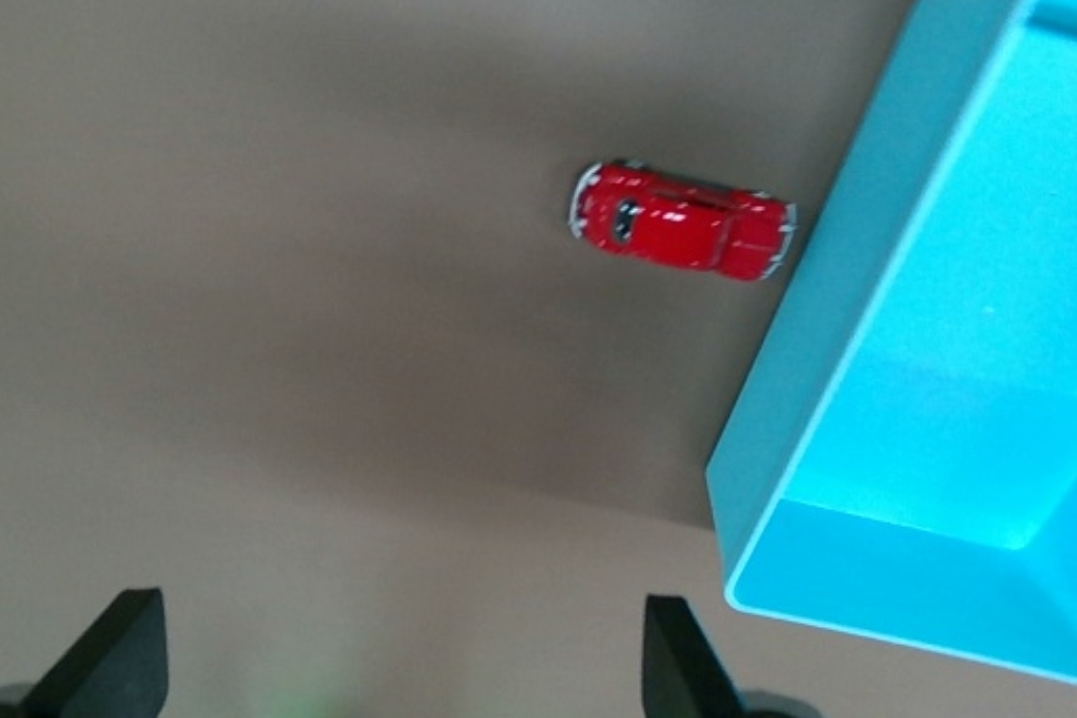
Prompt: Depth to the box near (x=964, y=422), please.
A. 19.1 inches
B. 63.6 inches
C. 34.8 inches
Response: A. 19.1 inches

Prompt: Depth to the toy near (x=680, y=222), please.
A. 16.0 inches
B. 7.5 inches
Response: A. 16.0 inches

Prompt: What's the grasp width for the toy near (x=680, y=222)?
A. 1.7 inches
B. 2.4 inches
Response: A. 1.7 inches

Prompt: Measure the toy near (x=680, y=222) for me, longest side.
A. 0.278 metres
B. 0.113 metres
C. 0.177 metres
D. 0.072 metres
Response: B. 0.113 metres

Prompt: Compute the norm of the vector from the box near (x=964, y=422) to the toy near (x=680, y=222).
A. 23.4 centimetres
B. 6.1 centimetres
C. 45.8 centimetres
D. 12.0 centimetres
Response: A. 23.4 centimetres

